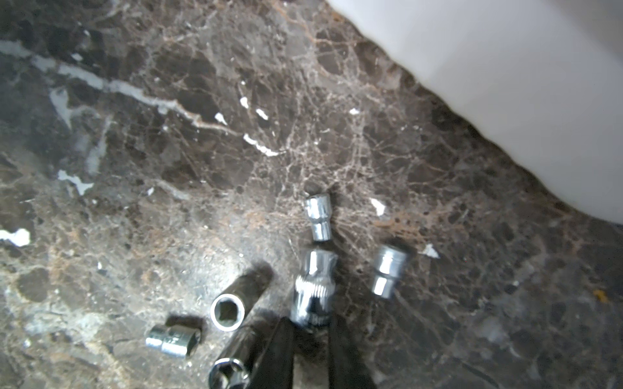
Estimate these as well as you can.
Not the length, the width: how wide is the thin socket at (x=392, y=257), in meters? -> 0.011 meters
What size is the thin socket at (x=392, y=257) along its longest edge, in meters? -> 0.021 meters
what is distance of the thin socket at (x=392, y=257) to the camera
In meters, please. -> 0.092 meters
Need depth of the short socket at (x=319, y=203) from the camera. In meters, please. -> 0.087 meters
